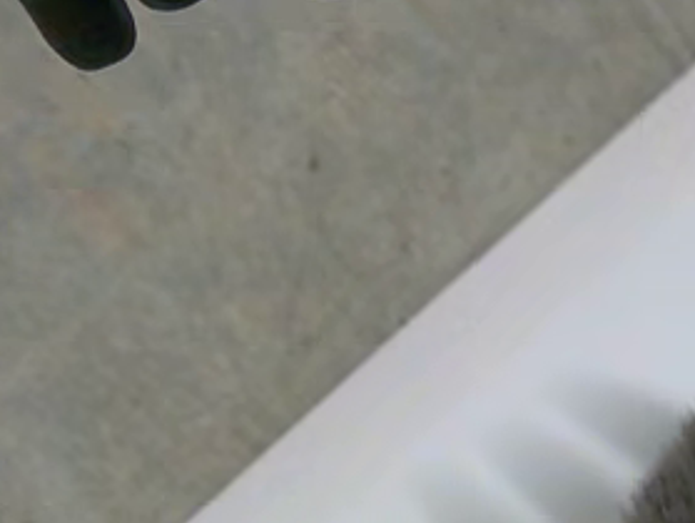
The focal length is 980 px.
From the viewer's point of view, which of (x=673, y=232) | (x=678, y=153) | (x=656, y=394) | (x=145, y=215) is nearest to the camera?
(x=656, y=394)

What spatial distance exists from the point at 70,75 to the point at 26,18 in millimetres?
34

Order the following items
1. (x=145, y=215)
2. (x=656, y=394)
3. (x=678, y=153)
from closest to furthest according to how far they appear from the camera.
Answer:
(x=656, y=394)
(x=678, y=153)
(x=145, y=215)

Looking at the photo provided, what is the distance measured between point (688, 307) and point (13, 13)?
0.368 metres

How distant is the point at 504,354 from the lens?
39.3 centimetres

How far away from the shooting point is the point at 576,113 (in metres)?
0.554

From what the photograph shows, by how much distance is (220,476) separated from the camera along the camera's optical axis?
54.5 centimetres

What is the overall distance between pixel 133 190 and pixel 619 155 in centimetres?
25.6

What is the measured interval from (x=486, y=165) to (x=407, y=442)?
208mm

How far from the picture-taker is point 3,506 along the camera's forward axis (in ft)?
1.747

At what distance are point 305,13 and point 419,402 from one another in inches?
8.89

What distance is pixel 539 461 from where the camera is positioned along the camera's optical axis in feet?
0.971

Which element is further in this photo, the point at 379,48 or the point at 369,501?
the point at 379,48

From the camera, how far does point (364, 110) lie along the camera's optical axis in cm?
53.8

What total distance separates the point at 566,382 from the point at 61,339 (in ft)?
0.982

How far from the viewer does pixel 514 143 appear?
55.1 cm

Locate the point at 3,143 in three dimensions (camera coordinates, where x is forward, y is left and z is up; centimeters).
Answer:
(51.7, 16.9, 5.8)

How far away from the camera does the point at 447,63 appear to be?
542mm

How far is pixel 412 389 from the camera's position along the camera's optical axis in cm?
44.4

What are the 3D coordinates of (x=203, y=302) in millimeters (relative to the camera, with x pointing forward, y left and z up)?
(536, 75, -23)

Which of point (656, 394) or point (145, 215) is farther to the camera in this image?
point (145, 215)

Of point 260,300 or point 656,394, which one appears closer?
point 656,394

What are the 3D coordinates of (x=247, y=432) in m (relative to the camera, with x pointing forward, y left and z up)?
(0.545, 0.053, -0.094)
